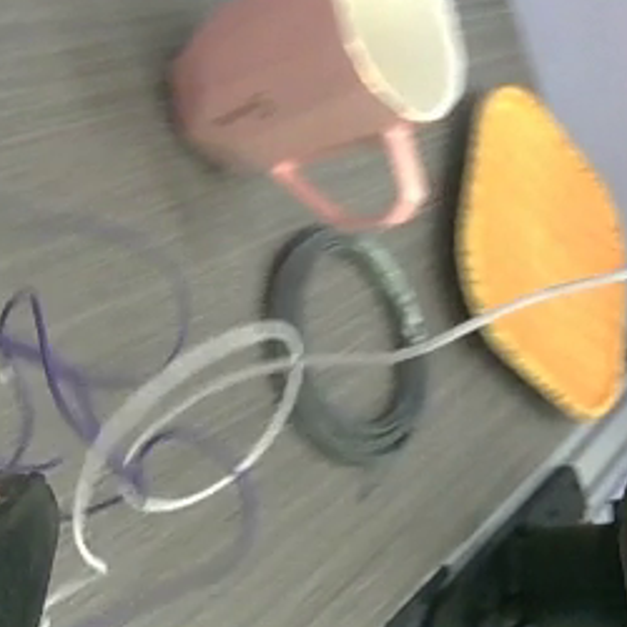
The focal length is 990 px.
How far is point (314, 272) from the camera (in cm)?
50.0
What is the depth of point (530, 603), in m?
0.563
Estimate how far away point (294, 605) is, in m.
0.449
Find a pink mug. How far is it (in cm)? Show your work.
Location: (329, 61)
Endpoints: (233, 0), (441, 116)
Apparent span = √((441 − 233)² + (116 − 0)²) = 238 px
True span ≈ 9.8 cm
Depth = focal length × true span / apparent span = 990 × 9.8 / 238 = 40.8 cm
